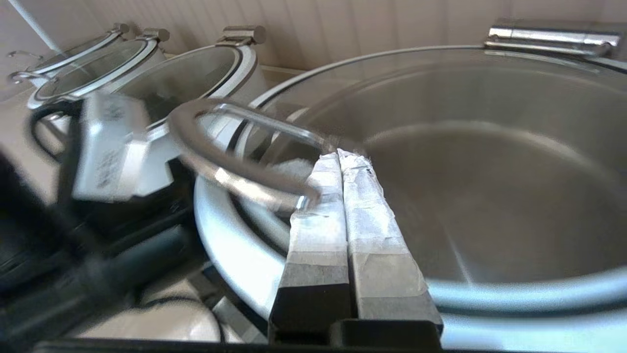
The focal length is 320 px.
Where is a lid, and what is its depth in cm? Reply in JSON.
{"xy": [108, 59], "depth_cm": 84.6}
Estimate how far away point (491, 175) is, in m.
0.27
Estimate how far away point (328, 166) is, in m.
0.12
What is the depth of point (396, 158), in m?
0.30
